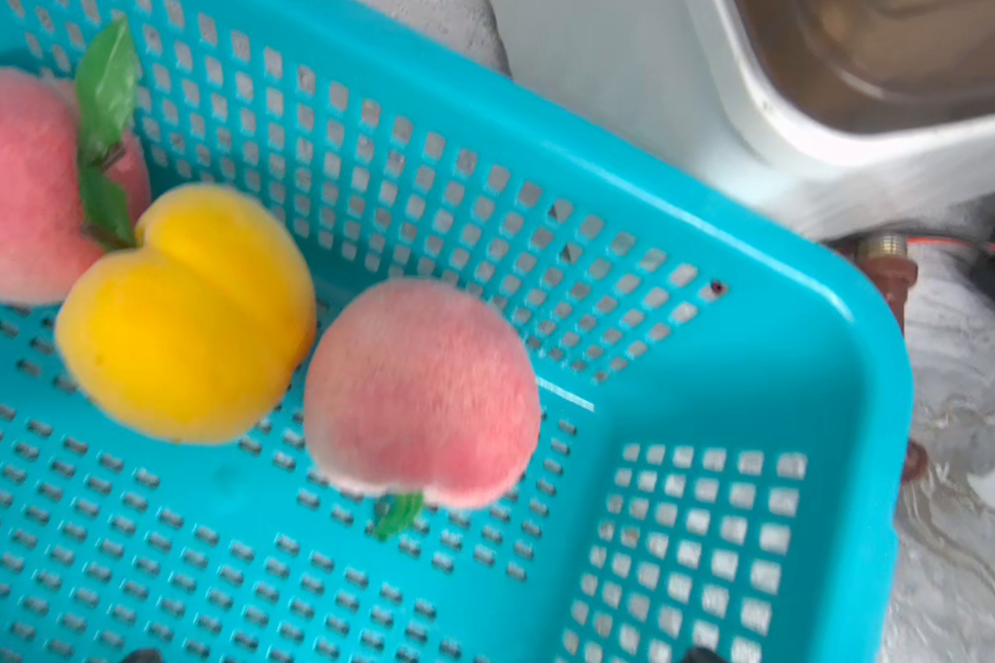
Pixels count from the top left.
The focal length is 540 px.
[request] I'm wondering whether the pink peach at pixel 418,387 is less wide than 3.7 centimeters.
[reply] No
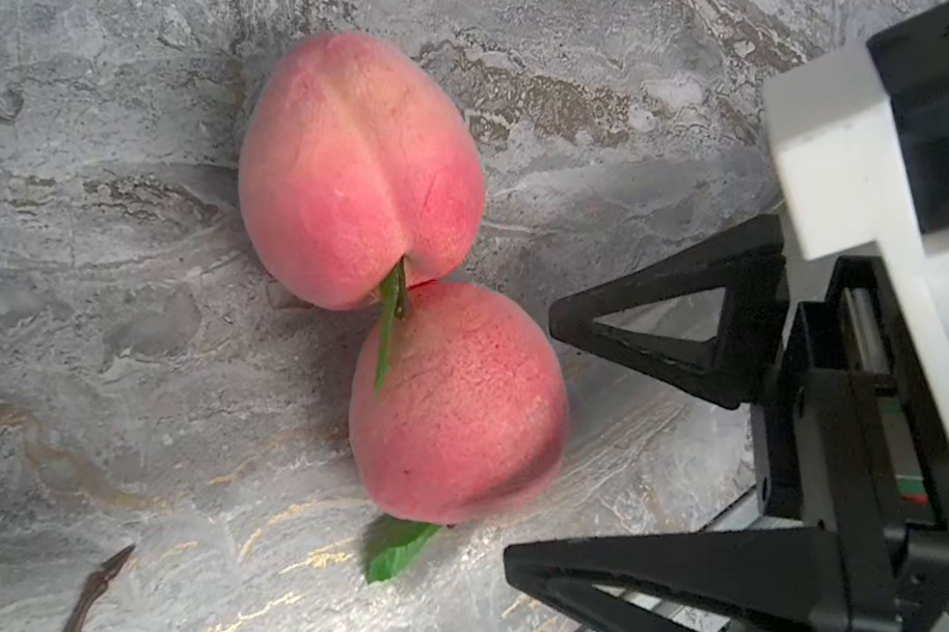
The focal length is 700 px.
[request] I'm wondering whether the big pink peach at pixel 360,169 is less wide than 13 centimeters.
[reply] Yes
